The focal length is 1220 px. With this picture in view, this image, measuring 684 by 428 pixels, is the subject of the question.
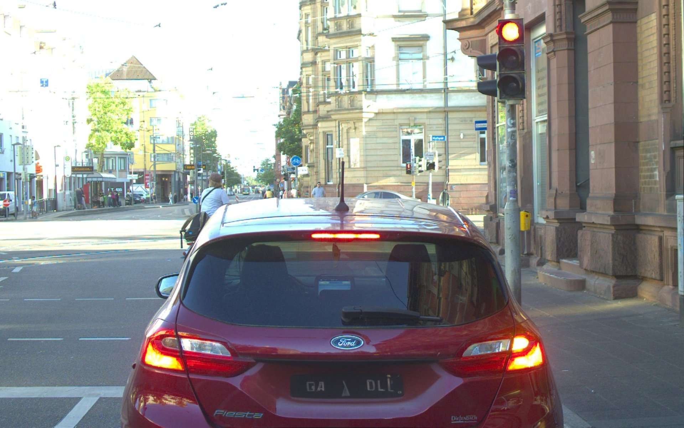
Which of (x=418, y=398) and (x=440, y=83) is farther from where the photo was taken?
(x=440, y=83)

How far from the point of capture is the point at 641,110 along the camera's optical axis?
14.6 meters

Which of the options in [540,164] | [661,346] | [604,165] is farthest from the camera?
[540,164]

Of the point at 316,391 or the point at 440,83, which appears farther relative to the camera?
the point at 440,83

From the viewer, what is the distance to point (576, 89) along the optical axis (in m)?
17.4

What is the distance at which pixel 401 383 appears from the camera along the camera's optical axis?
4270mm

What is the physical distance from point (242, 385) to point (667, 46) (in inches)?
420

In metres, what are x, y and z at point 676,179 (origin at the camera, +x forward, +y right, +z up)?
(13.64, 3.77, 0.34)

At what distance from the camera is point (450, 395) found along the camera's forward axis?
4.25m

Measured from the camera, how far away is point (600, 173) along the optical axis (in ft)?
51.1

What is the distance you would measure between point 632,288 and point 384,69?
4891 centimetres

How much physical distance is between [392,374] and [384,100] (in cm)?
5884

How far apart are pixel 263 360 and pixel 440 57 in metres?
59.1

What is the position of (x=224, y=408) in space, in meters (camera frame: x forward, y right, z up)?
(4.23, -0.40, -0.68)

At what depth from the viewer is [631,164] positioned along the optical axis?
14563mm

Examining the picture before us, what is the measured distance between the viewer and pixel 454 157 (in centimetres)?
6258

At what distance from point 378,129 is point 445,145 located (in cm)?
354

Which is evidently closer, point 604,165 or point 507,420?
point 507,420

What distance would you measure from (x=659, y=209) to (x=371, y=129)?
160 feet

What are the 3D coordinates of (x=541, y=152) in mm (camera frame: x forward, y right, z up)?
(19882, 3282, 932)

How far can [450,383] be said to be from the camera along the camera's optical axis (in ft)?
14.0

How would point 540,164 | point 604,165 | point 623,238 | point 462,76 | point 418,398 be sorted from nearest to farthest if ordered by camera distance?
1. point 418,398
2. point 623,238
3. point 604,165
4. point 540,164
5. point 462,76

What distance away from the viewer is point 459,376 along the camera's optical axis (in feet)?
13.8
